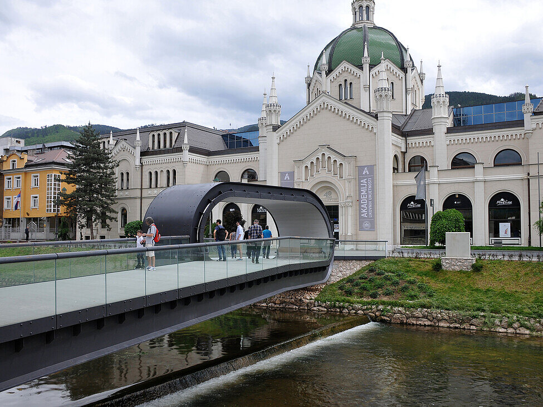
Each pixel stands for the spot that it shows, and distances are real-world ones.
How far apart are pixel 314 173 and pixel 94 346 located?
3474 cm

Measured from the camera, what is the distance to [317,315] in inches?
1068

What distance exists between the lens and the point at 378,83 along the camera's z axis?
43.1 meters

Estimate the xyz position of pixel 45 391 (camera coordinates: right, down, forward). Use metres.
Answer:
(-6.67, 5.57, 14.10)

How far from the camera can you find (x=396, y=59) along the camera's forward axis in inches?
2014

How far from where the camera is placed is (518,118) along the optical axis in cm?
5994

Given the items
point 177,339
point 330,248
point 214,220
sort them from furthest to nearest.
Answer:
point 214,220 → point 330,248 → point 177,339

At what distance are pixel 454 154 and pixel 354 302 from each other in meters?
22.8

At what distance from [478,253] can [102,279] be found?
25578 millimetres

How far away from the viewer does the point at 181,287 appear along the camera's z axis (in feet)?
42.6

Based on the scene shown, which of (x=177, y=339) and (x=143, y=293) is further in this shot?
(x=177, y=339)

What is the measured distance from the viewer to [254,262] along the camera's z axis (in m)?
17.7

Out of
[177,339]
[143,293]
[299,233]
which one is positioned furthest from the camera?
[299,233]

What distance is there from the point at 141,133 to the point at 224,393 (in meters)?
51.1

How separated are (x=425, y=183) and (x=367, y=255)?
952 centimetres

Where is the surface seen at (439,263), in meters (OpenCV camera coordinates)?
(10.08, 3.58, 28.94)

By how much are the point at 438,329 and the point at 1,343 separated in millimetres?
20329

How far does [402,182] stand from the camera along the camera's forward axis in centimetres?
4169

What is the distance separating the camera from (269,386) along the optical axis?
590 inches

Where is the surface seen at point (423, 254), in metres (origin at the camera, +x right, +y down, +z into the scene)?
(9.96, 3.32, 31.53)

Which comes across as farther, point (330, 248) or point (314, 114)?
point (314, 114)

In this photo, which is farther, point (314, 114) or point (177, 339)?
point (314, 114)

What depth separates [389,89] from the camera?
41491 millimetres
